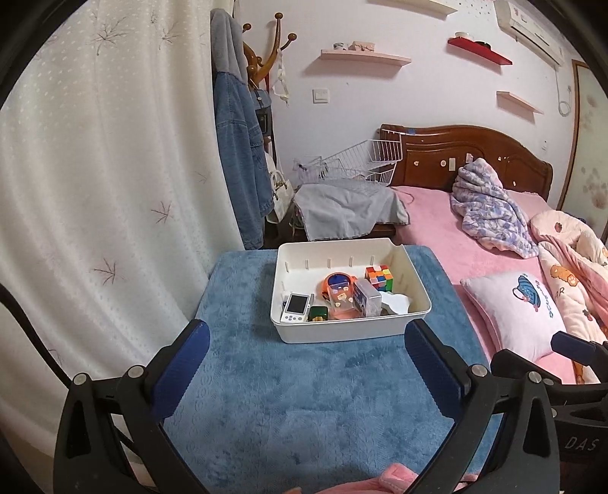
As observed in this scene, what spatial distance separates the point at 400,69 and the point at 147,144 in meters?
1.361

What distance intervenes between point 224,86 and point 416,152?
108.4 centimetres

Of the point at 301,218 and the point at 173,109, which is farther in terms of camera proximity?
the point at 301,218

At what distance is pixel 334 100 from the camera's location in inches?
43.81

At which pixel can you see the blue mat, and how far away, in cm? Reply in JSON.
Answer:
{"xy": [304, 399], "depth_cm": 35.8}

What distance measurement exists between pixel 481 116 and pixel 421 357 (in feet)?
5.868

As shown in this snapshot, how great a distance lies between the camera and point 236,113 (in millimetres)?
694

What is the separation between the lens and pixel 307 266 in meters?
0.623

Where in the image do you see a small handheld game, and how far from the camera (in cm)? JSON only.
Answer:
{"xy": [295, 306], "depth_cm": 50.3}

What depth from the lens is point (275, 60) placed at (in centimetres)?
89.5

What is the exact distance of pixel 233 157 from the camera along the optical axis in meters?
0.745

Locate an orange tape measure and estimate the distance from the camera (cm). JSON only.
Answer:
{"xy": [336, 282], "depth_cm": 53.9}

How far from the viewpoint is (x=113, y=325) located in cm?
28.8

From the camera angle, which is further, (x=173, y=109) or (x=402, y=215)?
(x=402, y=215)

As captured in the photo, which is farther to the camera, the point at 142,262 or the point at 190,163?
the point at 190,163

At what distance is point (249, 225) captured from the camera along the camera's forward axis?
0.877 m

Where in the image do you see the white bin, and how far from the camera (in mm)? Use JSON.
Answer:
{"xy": [342, 330], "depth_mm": 419}

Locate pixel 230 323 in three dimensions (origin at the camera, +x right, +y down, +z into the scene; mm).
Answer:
(-170, 159, 502)

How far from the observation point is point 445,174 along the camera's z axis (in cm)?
122.0

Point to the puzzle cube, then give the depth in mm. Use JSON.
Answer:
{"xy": [378, 279], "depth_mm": 507}

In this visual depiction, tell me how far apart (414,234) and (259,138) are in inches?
29.79

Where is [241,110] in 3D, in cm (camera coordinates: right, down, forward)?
(-22.6, -51.7, 70.5)
